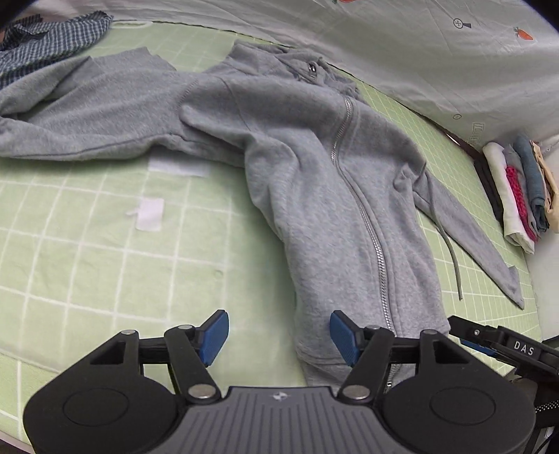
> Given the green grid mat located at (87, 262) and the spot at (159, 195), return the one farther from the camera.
spot at (159, 195)
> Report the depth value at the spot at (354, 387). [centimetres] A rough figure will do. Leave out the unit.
6
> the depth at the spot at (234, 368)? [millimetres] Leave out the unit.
162
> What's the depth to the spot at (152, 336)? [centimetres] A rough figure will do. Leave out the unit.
15
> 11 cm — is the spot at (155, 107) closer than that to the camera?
No.
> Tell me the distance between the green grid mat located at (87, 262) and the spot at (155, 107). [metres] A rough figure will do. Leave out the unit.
0.15
